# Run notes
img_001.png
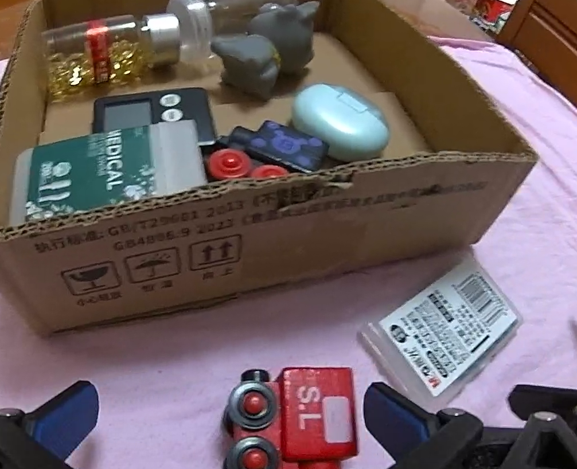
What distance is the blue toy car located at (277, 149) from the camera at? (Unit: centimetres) 20.2 cm
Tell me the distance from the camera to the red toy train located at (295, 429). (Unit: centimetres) 14.0 cm
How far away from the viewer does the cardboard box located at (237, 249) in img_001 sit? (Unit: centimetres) 16.4 cm
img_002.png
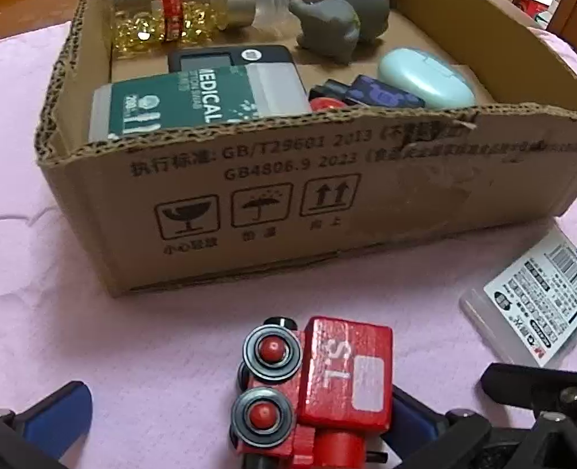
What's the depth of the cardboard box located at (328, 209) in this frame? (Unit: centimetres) 15.2 cm
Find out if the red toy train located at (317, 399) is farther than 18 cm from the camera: no
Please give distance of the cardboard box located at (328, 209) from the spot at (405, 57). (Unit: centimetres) 12.8 cm
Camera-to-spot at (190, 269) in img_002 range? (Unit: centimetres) 15.8 cm
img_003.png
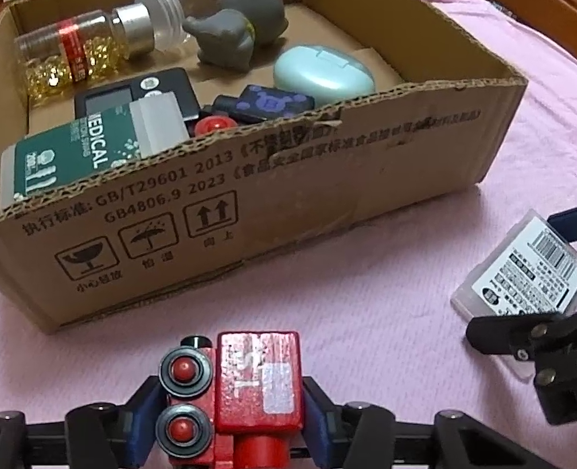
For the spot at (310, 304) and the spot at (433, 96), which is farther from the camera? the spot at (310, 304)
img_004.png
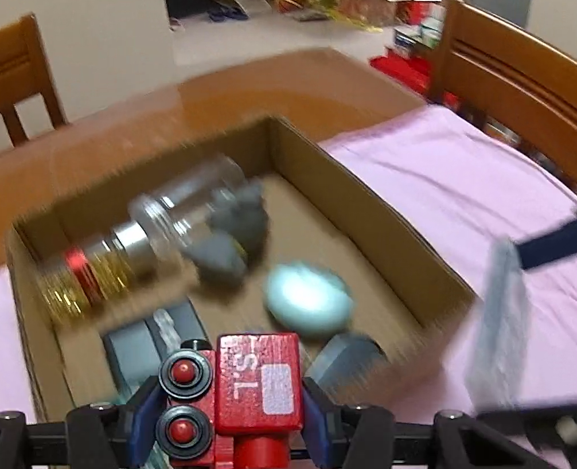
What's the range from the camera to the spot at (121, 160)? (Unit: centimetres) 46.0 cm
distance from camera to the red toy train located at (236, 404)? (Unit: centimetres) 12.5 cm
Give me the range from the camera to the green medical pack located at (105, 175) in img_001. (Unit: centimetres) 16.1 cm
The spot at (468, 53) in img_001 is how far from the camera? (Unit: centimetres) 42.0 cm
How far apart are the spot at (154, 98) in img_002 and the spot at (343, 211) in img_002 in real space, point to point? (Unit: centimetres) 8.2 cm
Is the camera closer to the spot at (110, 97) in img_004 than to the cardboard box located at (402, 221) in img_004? no
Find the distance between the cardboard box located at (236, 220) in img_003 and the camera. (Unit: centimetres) 16.3 cm
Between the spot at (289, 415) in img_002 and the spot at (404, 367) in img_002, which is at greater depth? the spot at (404, 367) in img_002
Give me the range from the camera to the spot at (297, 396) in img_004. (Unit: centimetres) 12.8 cm
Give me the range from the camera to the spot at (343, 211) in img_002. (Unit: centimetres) 15.6 cm
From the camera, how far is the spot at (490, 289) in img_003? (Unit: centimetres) 18.6 cm
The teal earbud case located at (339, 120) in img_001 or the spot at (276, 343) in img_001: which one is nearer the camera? the spot at (276, 343) in img_001
